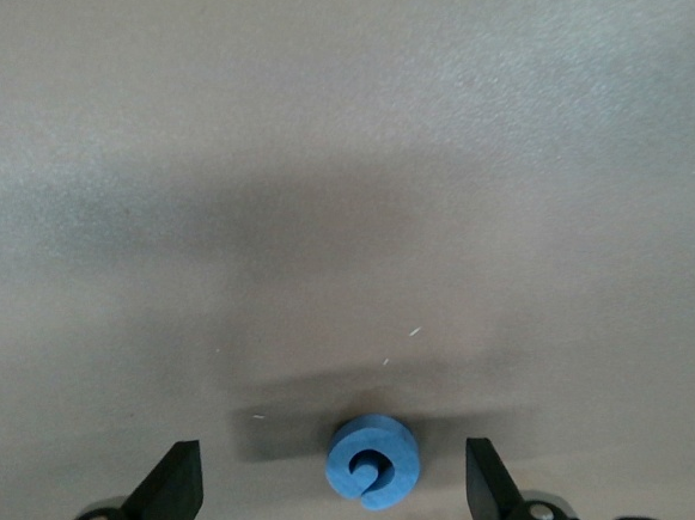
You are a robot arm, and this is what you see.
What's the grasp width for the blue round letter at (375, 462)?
0.032 m
